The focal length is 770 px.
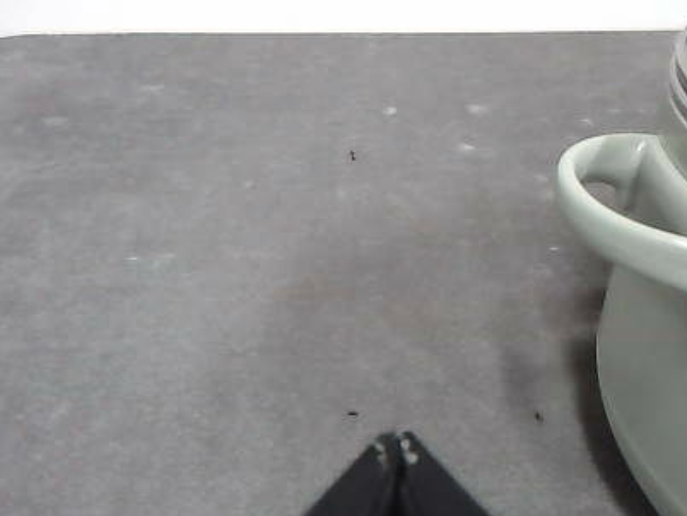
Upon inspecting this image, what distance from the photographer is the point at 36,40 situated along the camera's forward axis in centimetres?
76.1

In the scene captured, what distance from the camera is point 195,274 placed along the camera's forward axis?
400 millimetres

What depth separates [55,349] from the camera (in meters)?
0.35

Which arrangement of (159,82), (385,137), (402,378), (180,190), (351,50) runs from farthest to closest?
(351,50) → (159,82) → (385,137) → (180,190) → (402,378)

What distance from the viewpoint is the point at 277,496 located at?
0.27 meters

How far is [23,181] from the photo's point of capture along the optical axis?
0.50 meters

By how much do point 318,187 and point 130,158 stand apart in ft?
0.43

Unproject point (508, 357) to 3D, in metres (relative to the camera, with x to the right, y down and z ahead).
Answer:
(0.072, 0.044, 0.334)

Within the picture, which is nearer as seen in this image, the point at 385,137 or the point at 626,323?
the point at 626,323

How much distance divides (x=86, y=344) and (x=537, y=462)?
20.2cm

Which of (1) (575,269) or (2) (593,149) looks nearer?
(2) (593,149)

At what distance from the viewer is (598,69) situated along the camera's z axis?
0.66 metres

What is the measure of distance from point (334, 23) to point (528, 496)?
0.59 meters

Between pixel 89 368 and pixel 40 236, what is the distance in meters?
0.13

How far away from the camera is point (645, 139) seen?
228 millimetres

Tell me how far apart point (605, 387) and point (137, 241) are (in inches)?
10.44

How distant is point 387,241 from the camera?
423 millimetres

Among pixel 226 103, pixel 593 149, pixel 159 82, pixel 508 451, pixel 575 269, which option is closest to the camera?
pixel 593 149

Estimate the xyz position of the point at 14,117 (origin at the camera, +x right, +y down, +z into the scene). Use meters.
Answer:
(-0.236, -0.101, 0.588)

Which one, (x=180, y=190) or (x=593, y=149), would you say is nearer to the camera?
(x=593, y=149)

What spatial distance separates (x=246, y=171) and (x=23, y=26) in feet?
1.32

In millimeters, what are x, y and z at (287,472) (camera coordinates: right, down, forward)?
(-20, 79, 283)

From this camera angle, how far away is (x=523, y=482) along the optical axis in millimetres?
274
